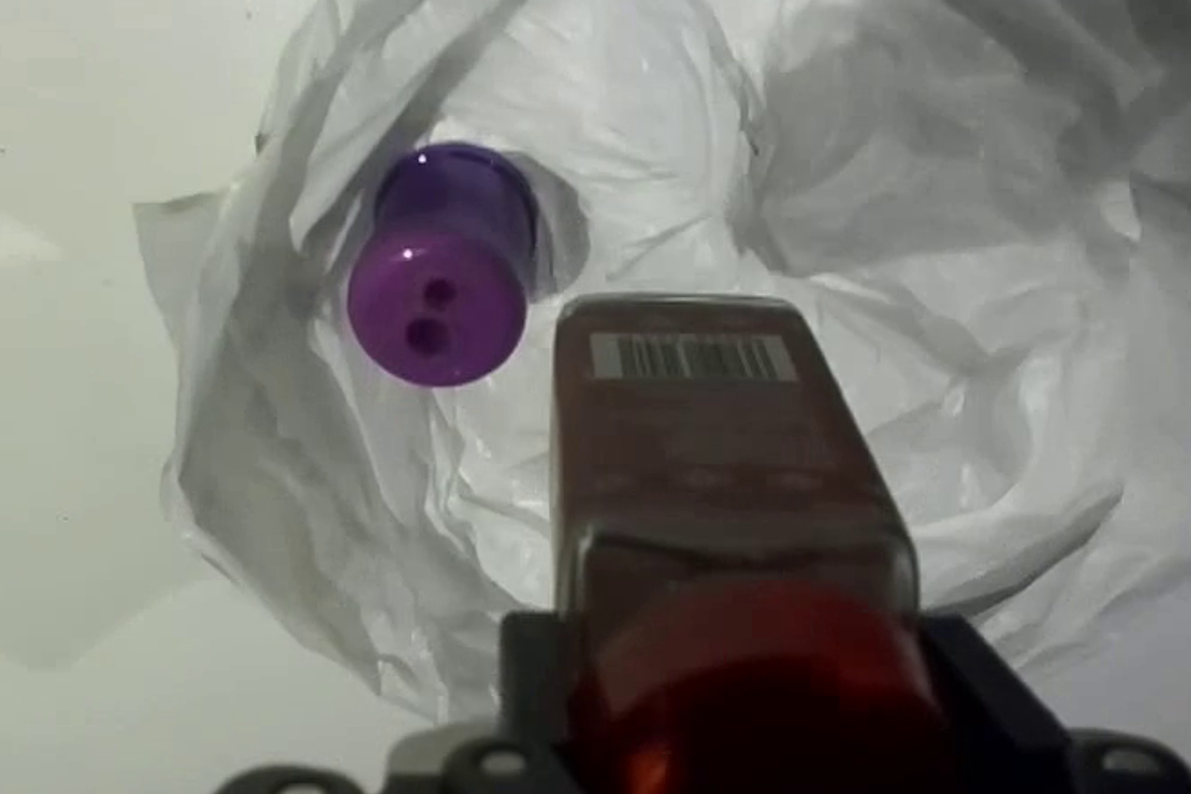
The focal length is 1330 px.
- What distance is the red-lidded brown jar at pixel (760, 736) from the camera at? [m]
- about 0.135 meters
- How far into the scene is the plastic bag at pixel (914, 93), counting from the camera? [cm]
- about 32.8 centimeters
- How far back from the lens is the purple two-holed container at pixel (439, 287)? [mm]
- about 326 millimeters
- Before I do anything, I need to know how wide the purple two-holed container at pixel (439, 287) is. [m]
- about 0.041 meters
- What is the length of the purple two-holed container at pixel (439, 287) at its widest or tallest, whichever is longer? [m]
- about 0.067 meters
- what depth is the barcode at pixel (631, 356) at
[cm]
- about 20.1 centimeters
